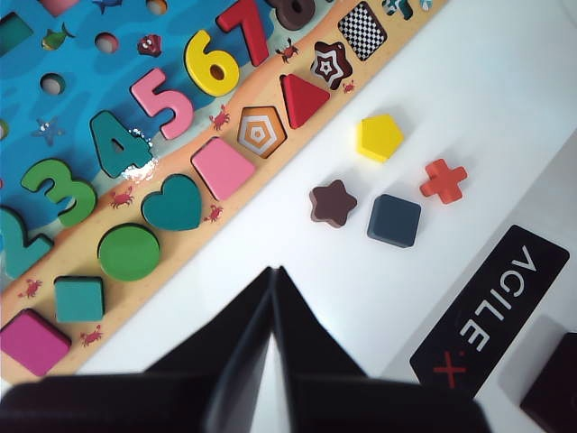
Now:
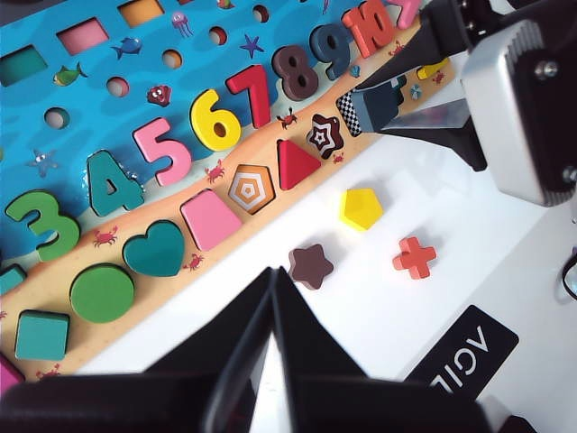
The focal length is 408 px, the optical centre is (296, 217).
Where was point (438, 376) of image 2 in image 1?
[484, 301]
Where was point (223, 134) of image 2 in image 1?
[221, 77]
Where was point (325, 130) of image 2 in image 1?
[330, 58]
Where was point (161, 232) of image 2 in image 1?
[176, 186]
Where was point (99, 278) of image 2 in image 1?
[123, 238]
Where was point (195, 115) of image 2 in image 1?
[189, 61]
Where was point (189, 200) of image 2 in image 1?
[198, 151]
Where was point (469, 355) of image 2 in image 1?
[516, 277]
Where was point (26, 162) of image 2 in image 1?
[32, 133]
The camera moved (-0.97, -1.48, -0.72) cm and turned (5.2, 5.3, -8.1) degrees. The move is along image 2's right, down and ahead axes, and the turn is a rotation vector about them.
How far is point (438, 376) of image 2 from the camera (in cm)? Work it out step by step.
Match in image 1: (484, 301)
Lens distortion: small
Without the rotation = (484, 301) rotated by (-5.2, -5.3, 8.1) degrees = (428, 360)
Parallax in y = 360 - 376 = -16 px
Pixels from centre = 360 - 217 = 143 px
Depth = (focal length * move down - pixels from centre * move ahead) / parallax = (408 * (-1.48) - 143 * (-0.72)) / (-16) = (-603.84 - (-102.96)) / (-16) = -500.88 / (-16) = 31.3 cm
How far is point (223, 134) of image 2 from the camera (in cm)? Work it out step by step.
Match in image 1: (221, 77)
Lens distortion: small
Without the rotation = (221, 77) rotated by (-5.2, -5.3, 8.1) degrees = (202, 103)
Parallax in y = 103 - 134 = -31 px
Pixels from centre = 103 - 217 = -114 px
Depth = (focal length * move down - pixels from centre * move ahead) / parallax = (408 * (-1.48) - (-114) * (-0.72)) / (-31) = (-603.84 - 82.08) / (-31) = -685.92 / (-31) = 22.1 cm
